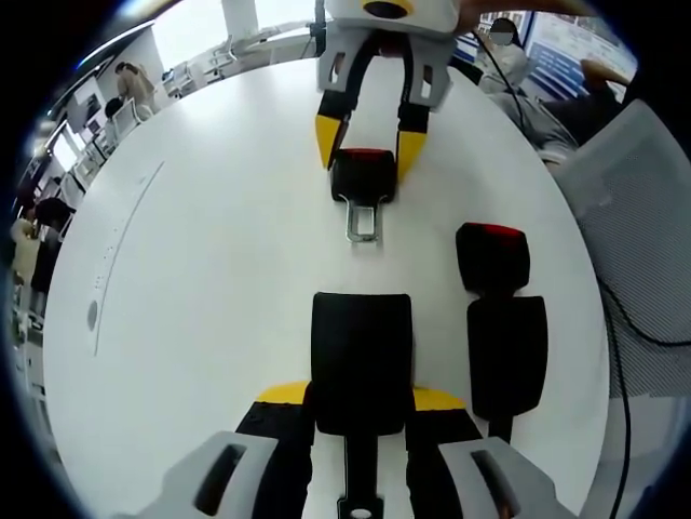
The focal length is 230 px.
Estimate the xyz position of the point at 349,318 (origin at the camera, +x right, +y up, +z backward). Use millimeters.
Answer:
(-3, -20, -109)

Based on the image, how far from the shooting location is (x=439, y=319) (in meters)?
0.139

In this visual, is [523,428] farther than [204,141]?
No

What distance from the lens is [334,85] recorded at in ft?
0.422

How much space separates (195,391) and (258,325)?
2.86 inches

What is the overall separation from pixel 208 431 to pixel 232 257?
0.132 meters

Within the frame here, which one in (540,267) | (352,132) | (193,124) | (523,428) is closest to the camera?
(523,428)

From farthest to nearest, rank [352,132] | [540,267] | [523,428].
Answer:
[352,132], [540,267], [523,428]

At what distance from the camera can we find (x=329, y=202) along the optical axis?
17.3 cm

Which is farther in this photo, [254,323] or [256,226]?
[256,226]

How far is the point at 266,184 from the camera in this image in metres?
0.182

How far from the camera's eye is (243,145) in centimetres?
21.0

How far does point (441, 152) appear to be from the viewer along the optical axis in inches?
7.90

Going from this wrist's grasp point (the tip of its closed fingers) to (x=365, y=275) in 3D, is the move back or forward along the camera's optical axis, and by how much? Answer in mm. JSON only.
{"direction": "forward", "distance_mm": 34}

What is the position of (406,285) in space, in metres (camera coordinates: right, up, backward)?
(0.033, -0.006, -0.147)

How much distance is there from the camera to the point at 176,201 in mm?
182

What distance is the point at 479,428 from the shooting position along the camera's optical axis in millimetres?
109

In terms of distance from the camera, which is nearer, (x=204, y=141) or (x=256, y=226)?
(x=256, y=226)

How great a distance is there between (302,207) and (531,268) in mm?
199

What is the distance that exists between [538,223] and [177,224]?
1.176 ft

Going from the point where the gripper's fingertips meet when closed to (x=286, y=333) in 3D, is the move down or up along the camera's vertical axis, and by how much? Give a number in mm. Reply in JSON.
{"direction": "up", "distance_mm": 23}

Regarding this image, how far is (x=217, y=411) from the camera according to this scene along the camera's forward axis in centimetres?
11.3

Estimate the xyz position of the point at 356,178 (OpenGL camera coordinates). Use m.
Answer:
(0.000, 0.074, -0.162)

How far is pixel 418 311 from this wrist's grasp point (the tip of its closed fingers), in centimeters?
5.7

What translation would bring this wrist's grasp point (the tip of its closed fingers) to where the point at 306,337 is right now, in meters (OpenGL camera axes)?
(-0.034, 0.021, -0.019)

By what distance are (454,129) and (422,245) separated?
19.0cm

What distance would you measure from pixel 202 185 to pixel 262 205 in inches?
3.72
